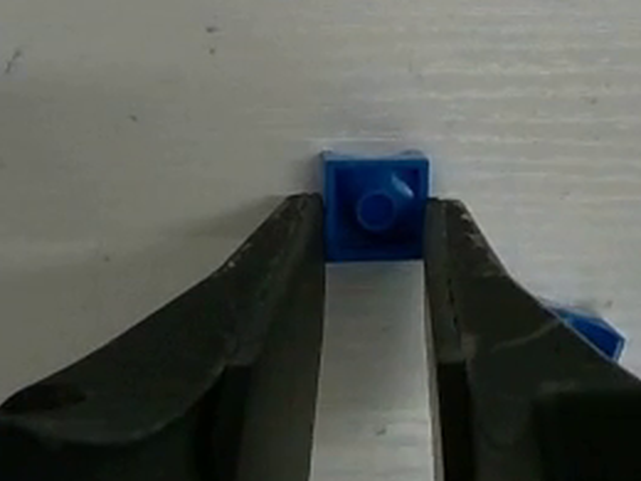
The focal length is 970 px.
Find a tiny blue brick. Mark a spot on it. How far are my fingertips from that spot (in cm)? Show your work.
Where the fingertips would meet: pixel (389, 220), depth ≈ 14.9 cm
Tiny blue brick: pixel (375, 198), depth ≈ 14.8 cm
Forward = object depth - fingertip depth = 14.8 - 14.9 = -0.1 cm
Right of the fingertips ≈ -0.2 cm
Down from the fingertips ≈ -0.3 cm
Distance = sqrt(forward^2 + right^2 + down^2) = sqrt((-0.1)^2 + (-0.2)^2 + (-0.3)^2) = 0.4 cm
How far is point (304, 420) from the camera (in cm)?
10.4
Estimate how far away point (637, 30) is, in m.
0.160
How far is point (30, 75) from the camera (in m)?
0.143
